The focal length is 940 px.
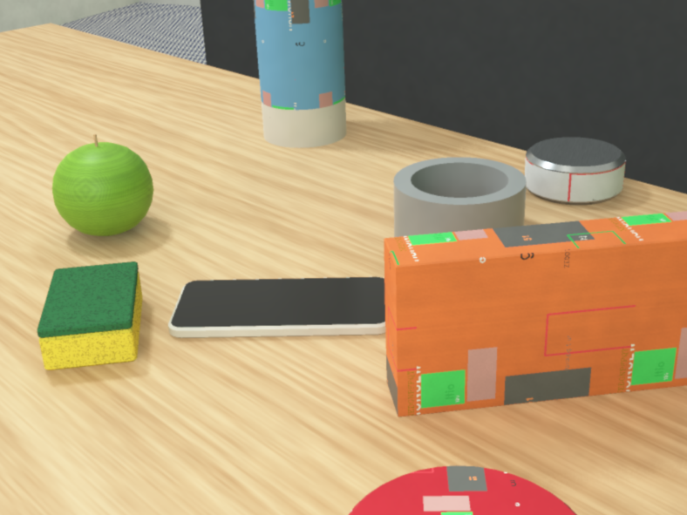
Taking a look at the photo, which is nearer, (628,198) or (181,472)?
(181,472)

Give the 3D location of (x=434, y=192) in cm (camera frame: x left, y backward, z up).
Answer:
(-7.5, -77.7, 5.4)

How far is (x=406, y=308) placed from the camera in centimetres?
50.5

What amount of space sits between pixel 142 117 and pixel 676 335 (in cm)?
71.7

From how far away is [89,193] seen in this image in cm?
73.5

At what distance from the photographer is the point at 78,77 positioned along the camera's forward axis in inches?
49.32

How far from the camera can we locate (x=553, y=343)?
1.732ft

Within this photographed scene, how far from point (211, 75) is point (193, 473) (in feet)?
2.716

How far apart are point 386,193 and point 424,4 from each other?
62.8 centimetres

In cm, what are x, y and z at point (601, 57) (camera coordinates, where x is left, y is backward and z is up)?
(-32.6, -119.4, 25.3)

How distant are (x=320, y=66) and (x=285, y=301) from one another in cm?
35.9

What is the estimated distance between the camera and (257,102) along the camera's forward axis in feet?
3.669

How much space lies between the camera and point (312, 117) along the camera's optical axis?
0.951 metres

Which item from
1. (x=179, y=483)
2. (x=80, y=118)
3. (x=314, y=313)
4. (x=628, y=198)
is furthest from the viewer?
(x=80, y=118)

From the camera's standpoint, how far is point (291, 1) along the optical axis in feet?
2.953

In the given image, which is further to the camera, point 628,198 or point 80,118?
point 80,118

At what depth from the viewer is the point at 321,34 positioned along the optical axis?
0.920 metres

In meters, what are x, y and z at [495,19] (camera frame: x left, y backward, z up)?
(-0.209, -1.296, 0.327)

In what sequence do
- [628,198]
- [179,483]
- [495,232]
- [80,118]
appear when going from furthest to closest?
[80,118] > [628,198] > [495,232] > [179,483]

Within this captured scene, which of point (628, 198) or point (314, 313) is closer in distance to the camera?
point (314, 313)

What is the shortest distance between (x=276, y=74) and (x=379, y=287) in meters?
0.355

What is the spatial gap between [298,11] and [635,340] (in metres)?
0.510

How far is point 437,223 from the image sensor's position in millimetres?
701
